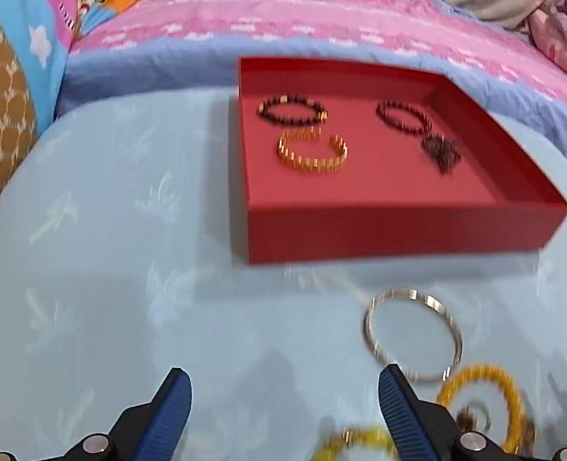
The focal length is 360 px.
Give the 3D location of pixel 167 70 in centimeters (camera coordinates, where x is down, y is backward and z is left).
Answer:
(-21.0, -41.8, 14.8)

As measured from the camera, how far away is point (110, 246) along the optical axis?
22.2 cm

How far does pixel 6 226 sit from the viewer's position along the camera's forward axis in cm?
23.1

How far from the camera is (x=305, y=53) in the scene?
429 millimetres

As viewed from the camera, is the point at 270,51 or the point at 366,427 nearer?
the point at 366,427

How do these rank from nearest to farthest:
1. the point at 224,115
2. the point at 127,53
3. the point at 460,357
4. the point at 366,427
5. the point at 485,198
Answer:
the point at 366,427, the point at 460,357, the point at 485,198, the point at 224,115, the point at 127,53

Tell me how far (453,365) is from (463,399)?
0.021 meters

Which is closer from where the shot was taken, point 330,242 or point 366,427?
point 366,427

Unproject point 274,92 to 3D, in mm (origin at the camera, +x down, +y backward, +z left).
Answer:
(-152, -376, 9)

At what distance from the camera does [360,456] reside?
0.471 feet

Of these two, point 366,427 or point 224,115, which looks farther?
point 224,115

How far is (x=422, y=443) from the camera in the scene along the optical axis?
0.236ft

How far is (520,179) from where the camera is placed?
0.269m

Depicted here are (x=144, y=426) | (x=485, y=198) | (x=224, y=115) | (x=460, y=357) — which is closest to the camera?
(x=144, y=426)

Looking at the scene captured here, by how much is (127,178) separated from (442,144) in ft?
0.958

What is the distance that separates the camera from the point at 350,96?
39.0cm

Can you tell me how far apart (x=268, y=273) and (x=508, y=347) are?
0.160 meters

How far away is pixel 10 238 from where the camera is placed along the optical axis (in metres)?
0.222

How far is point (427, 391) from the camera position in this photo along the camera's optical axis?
168 millimetres

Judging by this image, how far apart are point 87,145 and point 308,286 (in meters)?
0.259

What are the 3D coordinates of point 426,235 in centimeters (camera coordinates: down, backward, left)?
(0.2, -21.3, -8.9)

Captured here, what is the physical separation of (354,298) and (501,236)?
0.400 ft

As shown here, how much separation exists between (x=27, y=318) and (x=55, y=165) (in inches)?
6.65
